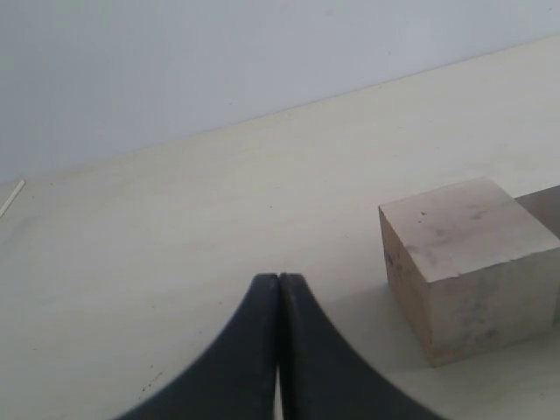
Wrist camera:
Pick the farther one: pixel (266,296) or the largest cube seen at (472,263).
The largest cube seen at (472,263).
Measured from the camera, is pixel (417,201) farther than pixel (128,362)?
No.
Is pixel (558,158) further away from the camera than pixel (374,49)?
No.
